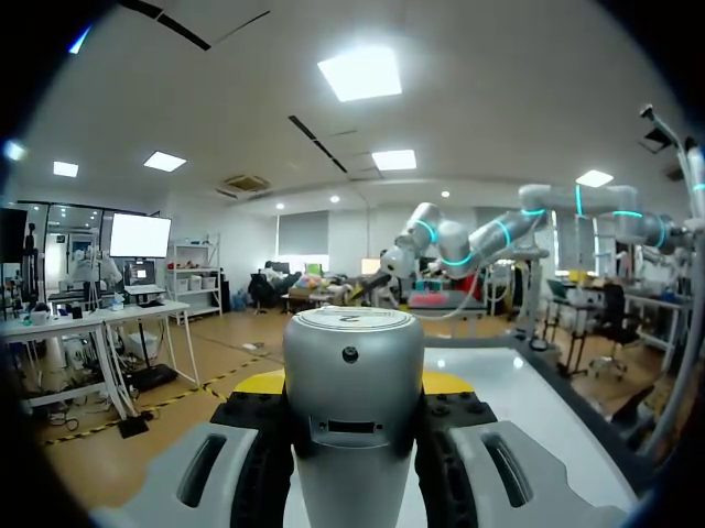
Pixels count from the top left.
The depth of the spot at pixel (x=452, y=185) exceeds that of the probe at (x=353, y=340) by 3.7 meters.
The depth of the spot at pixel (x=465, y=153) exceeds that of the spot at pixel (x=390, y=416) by 2.7 meters.
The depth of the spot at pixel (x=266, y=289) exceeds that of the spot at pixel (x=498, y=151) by 2.5 meters.
